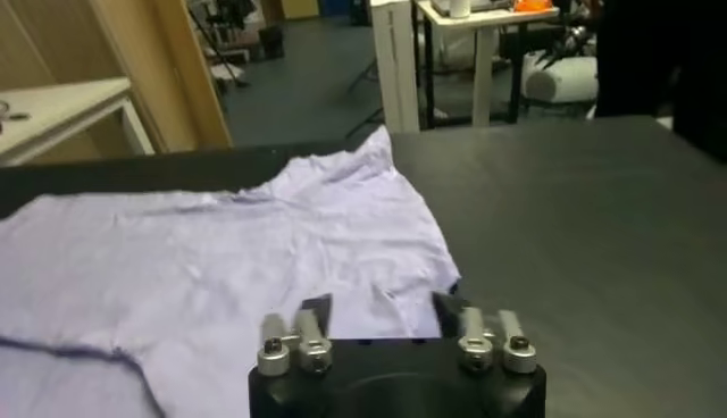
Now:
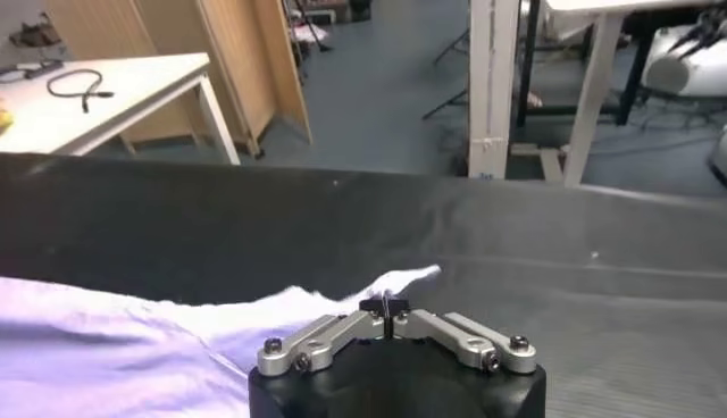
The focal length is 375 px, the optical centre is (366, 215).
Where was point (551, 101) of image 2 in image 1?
[454, 114]
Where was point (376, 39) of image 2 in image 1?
[291, 73]
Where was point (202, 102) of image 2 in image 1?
[126, 127]
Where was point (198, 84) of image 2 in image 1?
[120, 108]
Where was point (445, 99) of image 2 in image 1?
[363, 118]
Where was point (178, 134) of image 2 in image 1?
hidden
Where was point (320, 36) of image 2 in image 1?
[236, 74]
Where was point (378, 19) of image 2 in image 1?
[292, 57]
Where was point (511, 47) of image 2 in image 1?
[410, 57]
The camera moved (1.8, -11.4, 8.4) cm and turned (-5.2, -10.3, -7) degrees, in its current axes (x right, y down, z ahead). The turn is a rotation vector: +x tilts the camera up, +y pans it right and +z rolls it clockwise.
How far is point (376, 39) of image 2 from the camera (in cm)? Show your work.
Same point in image 1: (291, 73)
Lens distortion: small
With the camera's turn undone = (291, 73) rotated by (5.2, 10.3, 7) degrees = (378, 31)
Shift in y = 31 − 39 = -8 px, too small to triangulate
Estimated depth ≈ 385.3 cm
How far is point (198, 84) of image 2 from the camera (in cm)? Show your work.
Same point in image 1: (120, 108)
Lens distortion: small
With the camera's turn undone = (120, 108) rotated by (5.2, 10.3, 7) degrees = (216, 58)
Shift in y = 58 − 84 = -26 px
Pixels from centre = 58 − 215 = -157 px
Depth = (focal length × move down − pixels from centre × move ahead) ÷ shift = (375 × (-11.4) − (-157) × 8.4) ÷ (-26) = (-4275 − (-1318.8)) ÷ (-26) = -2956.2 ÷ (-26) = 113.7 cm
